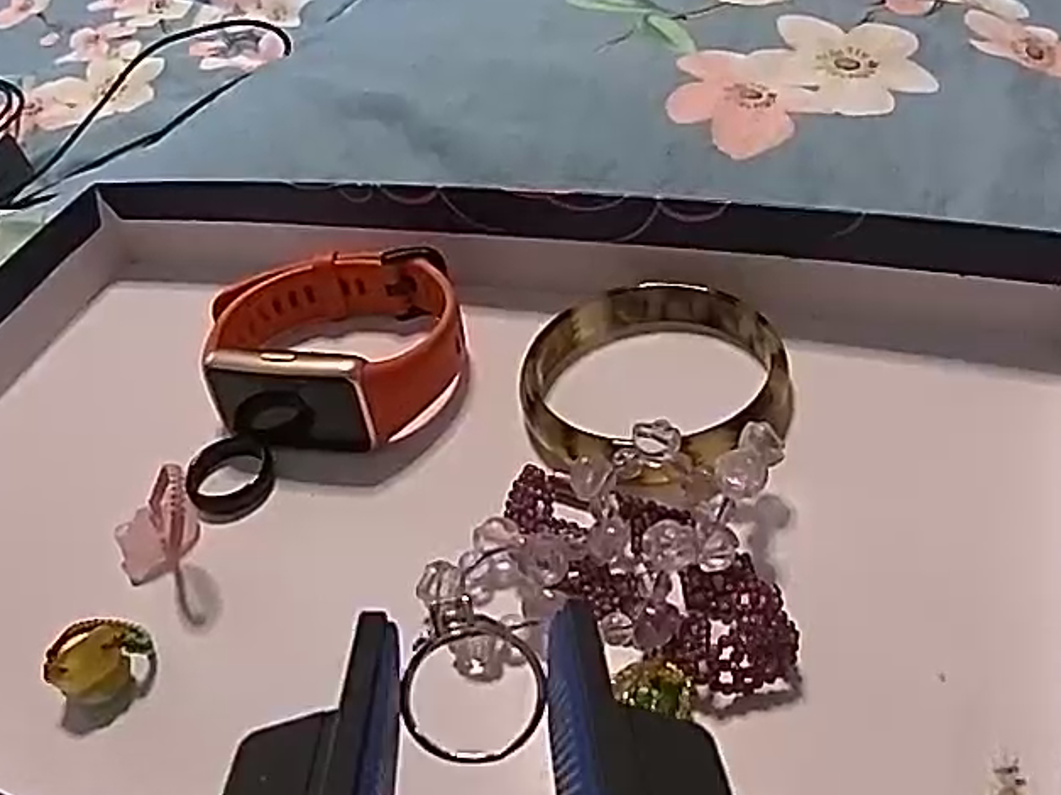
The width of the orange watch is 6.2 centimeters.
The pink charm and the tray differ in depth, and the closer of them is the tray.
The real-world distance between the orange watch seen at (276,396) and the tray seen at (953,548) is approximately 15.2 centimeters.
Looking through the camera, the orange watch is about 23.9 centimeters away.
